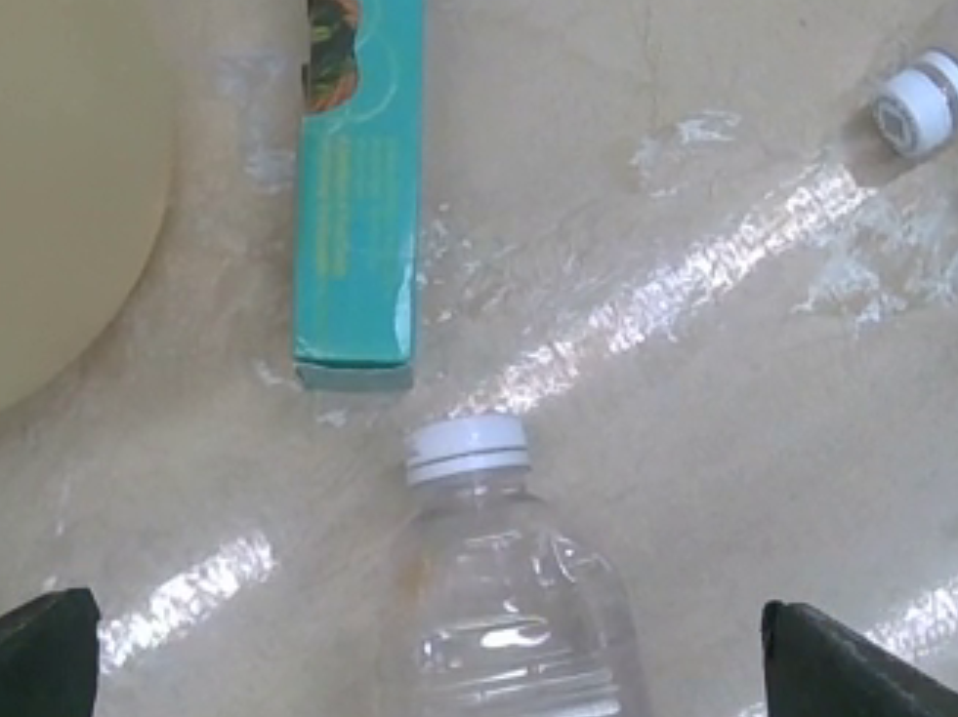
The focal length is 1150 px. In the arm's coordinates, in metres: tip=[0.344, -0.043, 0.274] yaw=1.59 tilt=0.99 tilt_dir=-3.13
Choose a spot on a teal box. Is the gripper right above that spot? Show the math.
Teal box: pixel (361, 130)
Spot straight below the gripper: (442, 606)
Error right in the picture ≈ -0.029 m
Error up in the picture ≈ 0.155 m
Picture right, in the arm's axes = (cos(yaw), sin(yaw)) = (cos(1.59), sin(1.59)) = (-0.019, 1.000)
Picture up, in the arm's axes = (-sin(yaw), cos(yaw)) = (-1.000, -0.019)
Move = error right × picture right + error up × picture up = -0.029 × (-0.019, 1.000) + 0.155 × (-1.000, -0.019) = (-0.154, -0.032) m
Target = tip + move = (0.344, -0.043) + (-0.154, -0.032) = (0.190, -0.075) m
Distance to move = √((-0.154)² + (-0.032)²) = 0.157 m
Lined up (within 0.02 m)? 0.157 ≥ 0.02, so no
